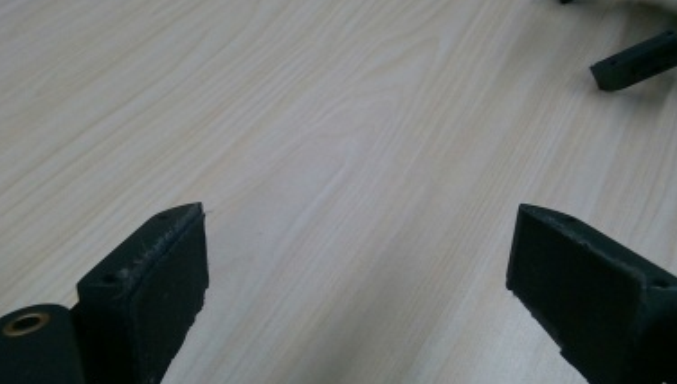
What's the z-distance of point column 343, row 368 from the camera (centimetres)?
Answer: 16.5 cm.
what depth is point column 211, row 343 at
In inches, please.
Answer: 6.7 in.
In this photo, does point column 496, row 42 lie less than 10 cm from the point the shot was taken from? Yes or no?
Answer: No.
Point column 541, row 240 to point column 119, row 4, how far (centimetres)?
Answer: 33.6 cm.
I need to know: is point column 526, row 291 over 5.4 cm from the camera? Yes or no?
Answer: Yes.
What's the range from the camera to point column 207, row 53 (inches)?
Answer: 10.5 in.
